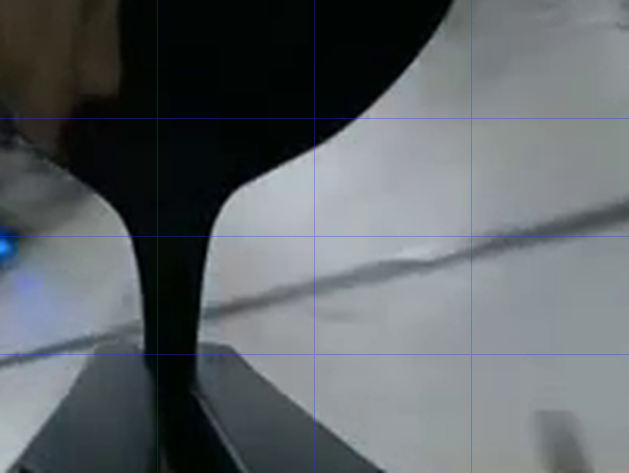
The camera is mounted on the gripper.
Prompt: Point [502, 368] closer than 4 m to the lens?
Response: yep

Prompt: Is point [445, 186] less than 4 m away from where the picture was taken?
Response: yep

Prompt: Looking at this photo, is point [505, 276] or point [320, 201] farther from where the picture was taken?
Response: point [320, 201]

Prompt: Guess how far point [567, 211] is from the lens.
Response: ~2.50 m

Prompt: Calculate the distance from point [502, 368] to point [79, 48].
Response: ~2.17 m

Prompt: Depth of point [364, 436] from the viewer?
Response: ~2.31 m

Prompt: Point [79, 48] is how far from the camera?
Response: ~0.09 m

